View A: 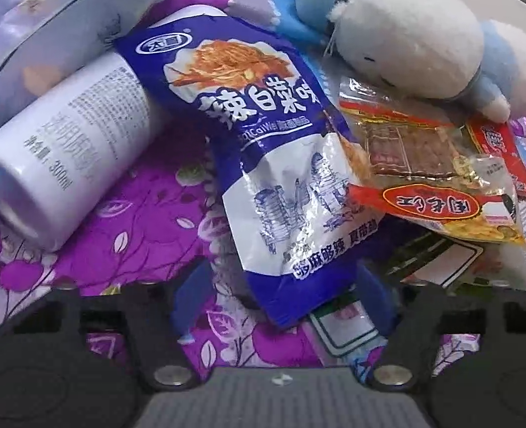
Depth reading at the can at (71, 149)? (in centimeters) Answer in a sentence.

Measured from the camera, the can at (71, 149) is 13.8 centimetres away.

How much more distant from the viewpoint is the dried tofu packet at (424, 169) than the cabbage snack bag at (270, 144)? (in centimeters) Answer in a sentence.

Relative to the camera, the dried tofu packet at (424, 169) is deeper than the cabbage snack bag at (270, 144) by 3.8 centimetres.

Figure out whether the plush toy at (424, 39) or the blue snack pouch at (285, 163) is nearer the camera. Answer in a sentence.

When the blue snack pouch at (285, 163) and the plush toy at (424, 39) are compared by distance to the camera, the closer is the blue snack pouch.

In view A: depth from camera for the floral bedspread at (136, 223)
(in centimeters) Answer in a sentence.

Relative to the camera, the floral bedspread at (136, 223) sits at a depth of 17.3 centimetres.

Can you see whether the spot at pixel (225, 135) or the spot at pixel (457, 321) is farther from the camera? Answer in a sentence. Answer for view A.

Of the spot at pixel (225, 135) and the spot at pixel (457, 321), the one with the larger depth is the spot at pixel (225, 135).

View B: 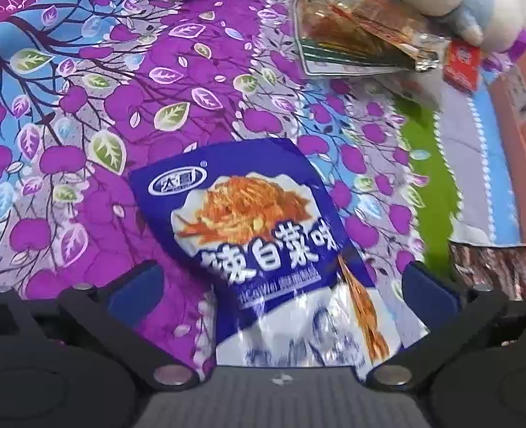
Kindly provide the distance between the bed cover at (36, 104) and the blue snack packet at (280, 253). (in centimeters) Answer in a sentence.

A string stretched from the bed cover at (36, 104) to the blue snack packet at (280, 253) would measure 17.3 centimetres.

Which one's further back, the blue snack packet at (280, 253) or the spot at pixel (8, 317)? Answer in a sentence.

In terms of distance to the camera, between the blue snack packet at (280, 253) and the spot at pixel (8, 317) the larger belongs to the blue snack packet at (280, 253).

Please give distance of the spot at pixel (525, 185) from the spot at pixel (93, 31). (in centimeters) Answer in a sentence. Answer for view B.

distance from the spot at pixel (525, 185) to the spot at pixel (93, 31) is roughly 41.0 centimetres

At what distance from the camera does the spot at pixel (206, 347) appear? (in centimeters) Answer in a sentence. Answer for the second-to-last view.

The camera is separated from the spot at pixel (206, 347) by 14.0 centimetres.

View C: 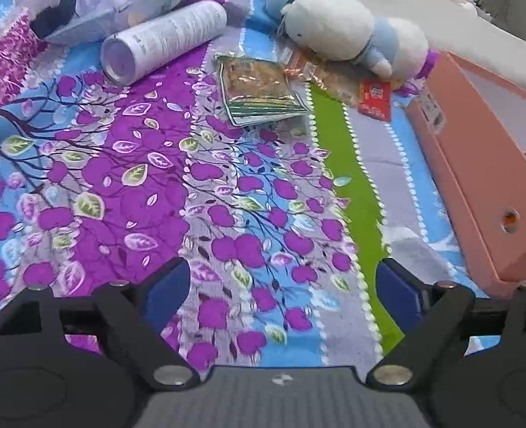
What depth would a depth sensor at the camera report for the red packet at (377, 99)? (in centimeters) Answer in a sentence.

From the lens, the red packet at (377, 99) is about 49.7 centimetres away.

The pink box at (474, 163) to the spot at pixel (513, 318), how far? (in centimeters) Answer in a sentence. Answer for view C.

The pink box at (474, 163) and the spot at pixel (513, 318) sit about 33.0 centimetres from each other.

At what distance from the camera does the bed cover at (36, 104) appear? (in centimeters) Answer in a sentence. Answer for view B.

Relative to the camera, the bed cover at (36, 104) sits at a depth of 19.3 centimetres.

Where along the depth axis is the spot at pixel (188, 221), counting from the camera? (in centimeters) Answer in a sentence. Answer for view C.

By my estimate, the spot at pixel (188, 221) is 28.0 centimetres from the camera.

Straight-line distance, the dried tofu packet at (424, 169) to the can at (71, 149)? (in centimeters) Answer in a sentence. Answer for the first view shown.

The direct distance between the dried tofu packet at (424, 169) and the can at (71, 149) works out to 18.9 centimetres.

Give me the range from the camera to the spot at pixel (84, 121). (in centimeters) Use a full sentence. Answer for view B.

The camera's distance to the spot at pixel (84, 121) comes out to 20.3 centimetres.

